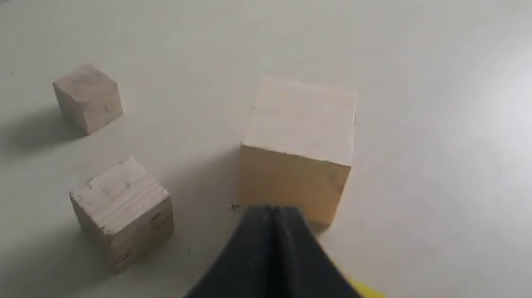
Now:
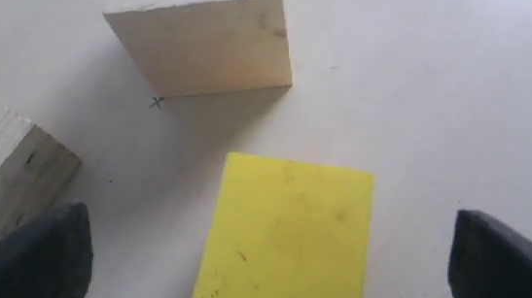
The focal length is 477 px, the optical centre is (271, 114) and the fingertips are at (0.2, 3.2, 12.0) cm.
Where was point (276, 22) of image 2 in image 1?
[340, 182]
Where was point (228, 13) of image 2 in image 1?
[314, 167]
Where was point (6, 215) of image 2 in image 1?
[123, 250]
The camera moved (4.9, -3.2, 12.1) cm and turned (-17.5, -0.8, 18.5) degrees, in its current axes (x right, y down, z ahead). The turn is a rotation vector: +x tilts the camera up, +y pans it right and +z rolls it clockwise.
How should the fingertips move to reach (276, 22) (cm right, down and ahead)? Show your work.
Same point in image 1: (340, 182)
Lens distortion: small
Without the rotation = (340, 182) rotated by (17.5, 0.8, -18.5) degrees = (342, 11)
Disparity in x = 342 - 276 = 66 px
Pixels from centre = 342 - 271 = 71 px
Depth = (focal length * move right - pixels from centre * move ahead) / disparity = (477 * 4.9 - 71 * 12.1) / 66 = (2337.3 - 859.1) / 66 = 1478.2 / 66 = 22.4 cm
Right of the camera = (x - centre x) * depth / focal length = (276 - 271) * 22.4 / 477 = 0.2 cm
Down from the camera = (y - centre y) * depth / focal length = (22 - 114) * 22.4 / 477 = -4.3 cm
Offset = (right, down, depth) - fingertips = (0.2, -4.3, 22.4) - (0.2, 3.2, 12.0) = (0.0, -7.5, 10.4) cm
If I closed now, would that point be between the fingertips? no
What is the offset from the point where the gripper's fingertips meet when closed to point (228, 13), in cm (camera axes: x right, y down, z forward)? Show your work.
Same point in image 1: (314, 167)
Lens distortion: small
Without the rotation = (314, 167) rotated by (17.5, 0.8, -18.5) degrees = (313, 4)
Disparity in x = 313 - 228 = 85 px
Pixels from centre = 313 - 271 = 42 px
Depth = (focal length * move right - pixels from centre * move ahead) / disparity = (477 * 4.9 - 42 * 12.1) / 85 = (2337.3 - 508.2) / 85 = 1829.1 / 85 = 21.5 cm
Right of the camera = (x - centre x) * depth / focal length = (228 - 271) * 21.5 / 477 = -1.9 cm
Down from the camera = (y - centre y) * depth / focal length = (13 - 114) * 21.5 / 477 = -4.6 cm
Offset = (right, down, depth) - fingertips = (-1.9, -4.6, 21.5) - (0.2, 3.2, 12.0) = (-2.1, -7.8, 9.5) cm
If I closed now, would that point be between the fingertips? no
